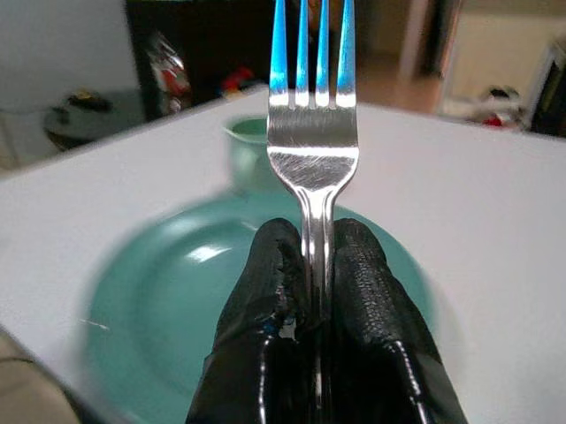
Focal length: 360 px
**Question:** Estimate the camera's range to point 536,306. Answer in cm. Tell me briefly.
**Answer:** Somewhere near 27.5 centimeters.

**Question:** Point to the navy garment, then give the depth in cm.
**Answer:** No navy garment in view, so I can't say.

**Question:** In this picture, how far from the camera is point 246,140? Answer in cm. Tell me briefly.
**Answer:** About 34.1 centimeters.

